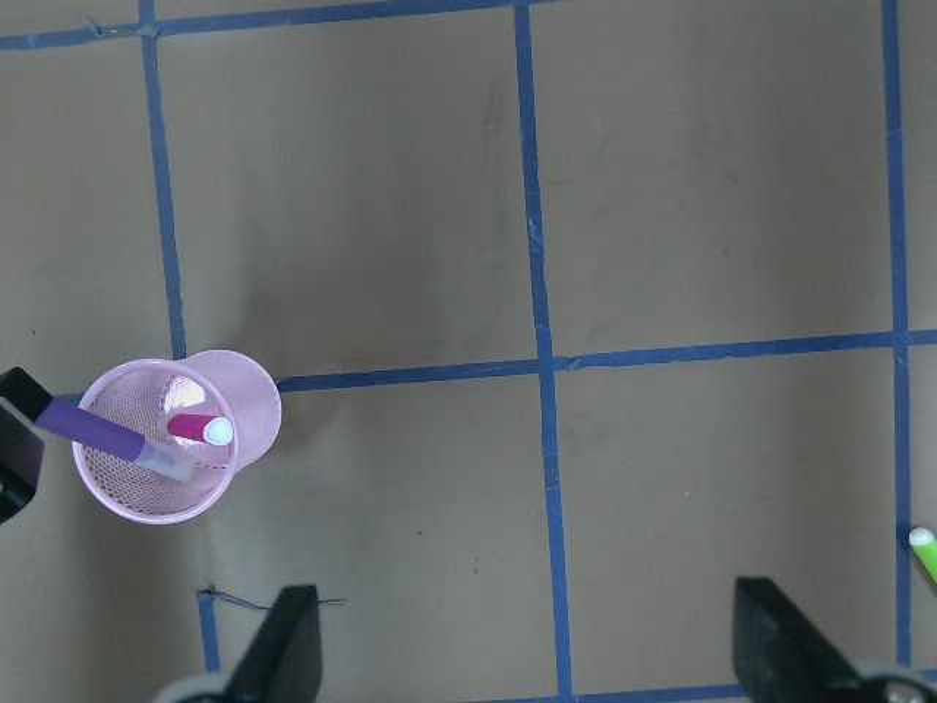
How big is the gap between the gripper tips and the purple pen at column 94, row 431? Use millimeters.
263
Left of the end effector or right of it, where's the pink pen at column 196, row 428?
left
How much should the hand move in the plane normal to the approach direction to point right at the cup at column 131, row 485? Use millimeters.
left by 207 / down by 44
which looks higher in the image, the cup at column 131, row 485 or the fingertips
the cup at column 131, row 485
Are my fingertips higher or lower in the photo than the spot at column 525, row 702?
higher
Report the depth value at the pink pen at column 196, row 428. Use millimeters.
378
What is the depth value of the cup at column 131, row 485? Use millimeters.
389
